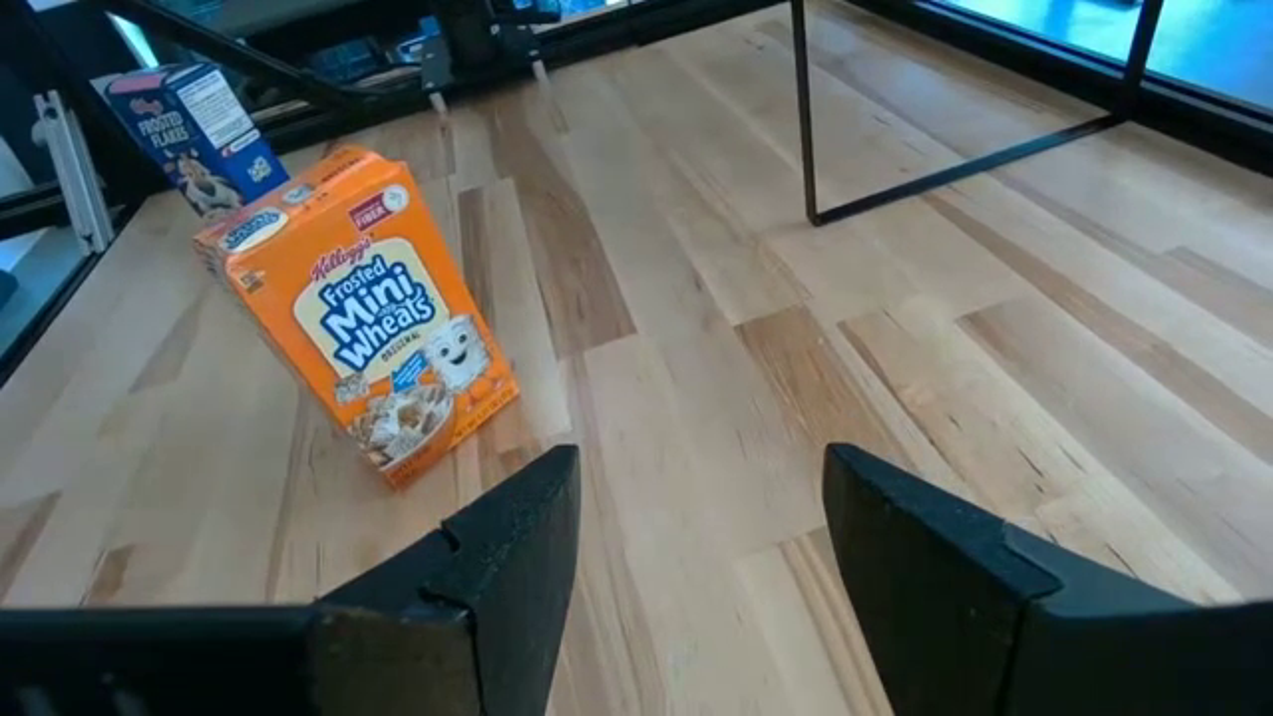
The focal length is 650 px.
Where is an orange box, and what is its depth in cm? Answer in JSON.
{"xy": [333, 261], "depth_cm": 23.2}
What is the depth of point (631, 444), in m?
0.279
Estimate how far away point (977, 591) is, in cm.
6.4
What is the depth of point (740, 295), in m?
0.338
